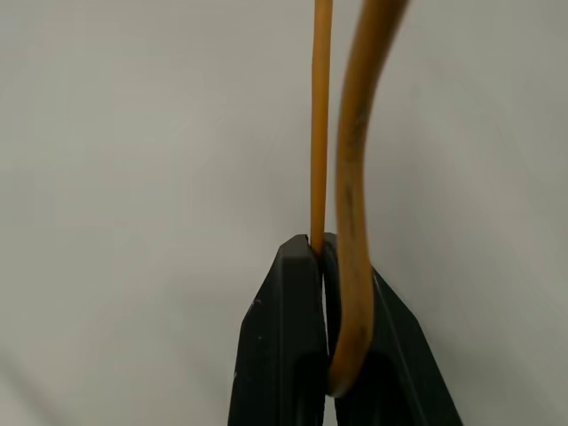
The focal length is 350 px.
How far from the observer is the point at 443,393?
0.056 metres

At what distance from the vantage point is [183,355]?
0.384 ft

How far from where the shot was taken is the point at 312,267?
0.244 feet

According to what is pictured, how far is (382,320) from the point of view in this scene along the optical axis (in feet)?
0.213

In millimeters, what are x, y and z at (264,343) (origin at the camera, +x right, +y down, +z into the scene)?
(-3, 23, 60)

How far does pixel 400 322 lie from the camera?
6.6 cm

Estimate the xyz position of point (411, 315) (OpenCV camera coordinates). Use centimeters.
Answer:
(2.5, 2.0, 6.8)

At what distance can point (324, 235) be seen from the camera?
8.5 cm

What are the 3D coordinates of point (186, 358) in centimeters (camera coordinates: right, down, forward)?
(-3.2, 4.9, 11.7)

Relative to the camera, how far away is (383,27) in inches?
3.48

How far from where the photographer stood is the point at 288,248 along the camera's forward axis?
79 millimetres

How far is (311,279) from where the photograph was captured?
0.235ft
